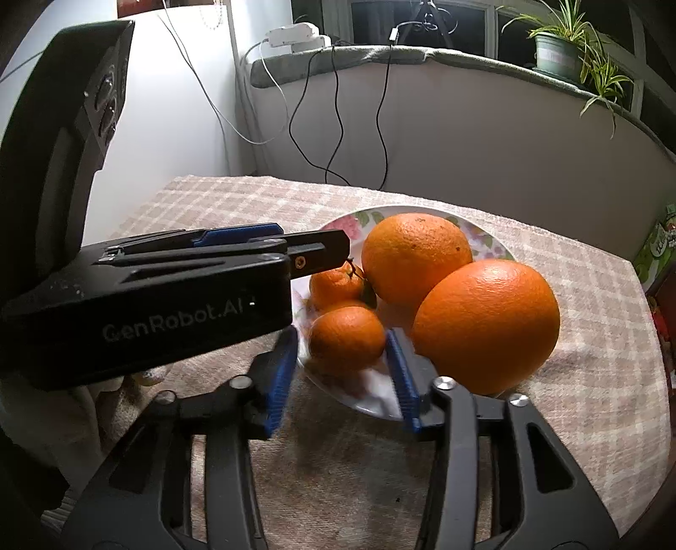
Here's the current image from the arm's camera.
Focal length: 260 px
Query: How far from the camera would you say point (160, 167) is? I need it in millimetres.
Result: 415
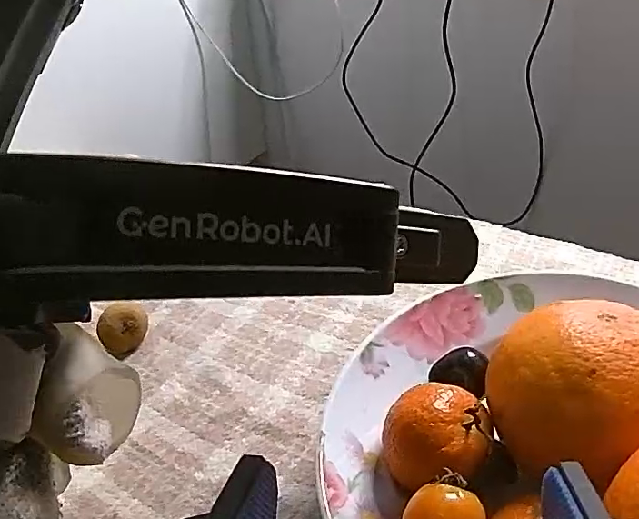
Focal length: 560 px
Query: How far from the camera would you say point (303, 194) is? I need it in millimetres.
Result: 87
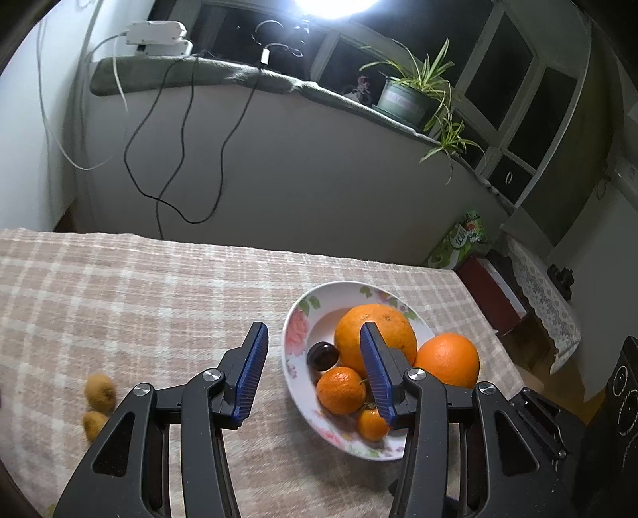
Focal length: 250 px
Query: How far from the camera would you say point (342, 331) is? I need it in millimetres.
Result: 191
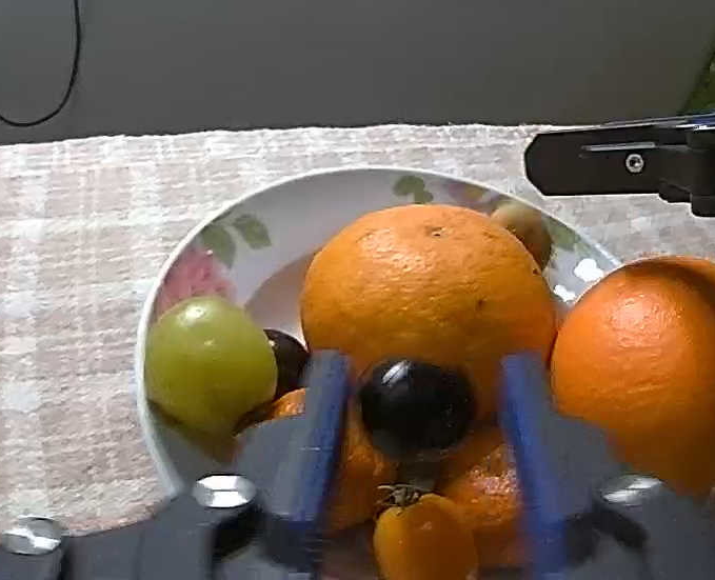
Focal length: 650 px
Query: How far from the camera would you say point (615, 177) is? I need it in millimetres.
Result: 162
